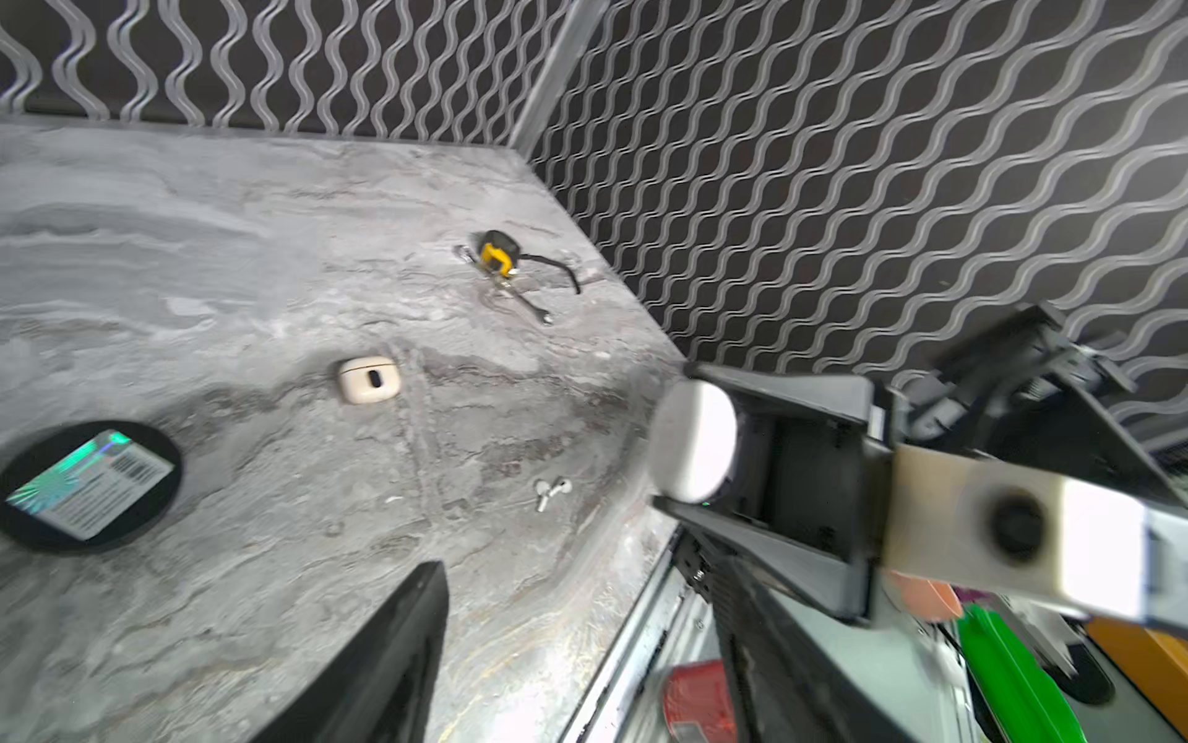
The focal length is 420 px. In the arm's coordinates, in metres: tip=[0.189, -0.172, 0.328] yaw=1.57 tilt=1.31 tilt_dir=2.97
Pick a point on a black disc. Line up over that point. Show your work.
Black disc: at (142, 517)
Spot straight below the gripper: (340, 729)
Offset right in the picture: about -0.163 m
Offset up in the picture: about 0.092 m
Picture right, in the arm's axes = (cos(yaw), sin(yaw)) = (cos(1.57), sin(1.57)) = (0.001, 1.000)
Picture up, in the arm's axes = (-sin(yaw), cos(yaw)) = (-1.000, 0.001)
Move = offset right * picture right + offset up * picture up = -0.163 * (0.001, 1.000) + 0.092 * (-1.000, 0.001) = (-0.092, -0.163) m
Goal = tip + move = (0.189, -0.172) + (-0.092, -0.163) = (0.097, -0.335) m
Distance to move = sqrt((-0.092)^2 + (-0.163)^2) = 0.187 m
Lined up to begin with (within 0.02 m)? 0.187 >= 0.02, so no
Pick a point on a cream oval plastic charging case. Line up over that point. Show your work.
Cream oval plastic charging case: at (369, 378)
Spot straight below the gripper: (340, 729)
Offset right in the picture: about -0.073 m, after correcting for the viewing angle (in raw pixels, the point is right of the landing spot)
Offset up in the picture: about 0.246 m
Picture right, in the arm's axes = (cos(yaw), sin(yaw)) = (cos(1.57), sin(1.57)) = (0.001, 1.000)
Picture up, in the arm's axes = (-sin(yaw), cos(yaw)) = (-1.000, 0.001)
Move = offset right * picture right + offset up * picture up = -0.073 * (0.001, 1.000) + 0.246 * (-1.000, 0.001) = (-0.246, -0.073) m
Goal = tip + move = (0.189, -0.172) + (-0.246, -0.073) = (-0.057, -0.245) m
Distance to move = sqrt((-0.246)^2 + (-0.073)^2) = 0.257 m
Lined up to begin with (within 0.02 m)? 0.257 >= 0.02, so no
